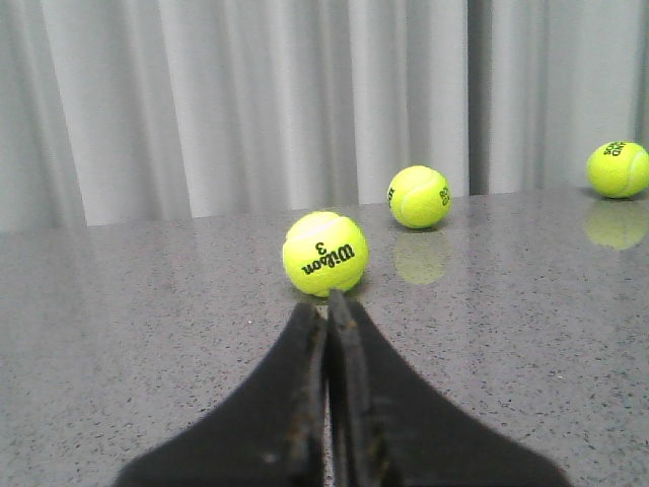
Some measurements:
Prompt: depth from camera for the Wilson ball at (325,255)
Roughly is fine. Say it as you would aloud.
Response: thirty-seven centimetres

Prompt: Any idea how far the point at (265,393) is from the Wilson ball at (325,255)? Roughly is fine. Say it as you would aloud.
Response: twenty-nine centimetres

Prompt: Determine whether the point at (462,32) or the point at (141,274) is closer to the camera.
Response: the point at (141,274)

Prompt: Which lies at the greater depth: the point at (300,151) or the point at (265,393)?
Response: the point at (300,151)

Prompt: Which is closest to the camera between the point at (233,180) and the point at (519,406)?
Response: the point at (519,406)

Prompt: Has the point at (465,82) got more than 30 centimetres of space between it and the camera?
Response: yes

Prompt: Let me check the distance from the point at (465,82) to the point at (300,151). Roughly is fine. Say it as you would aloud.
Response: twenty-three centimetres

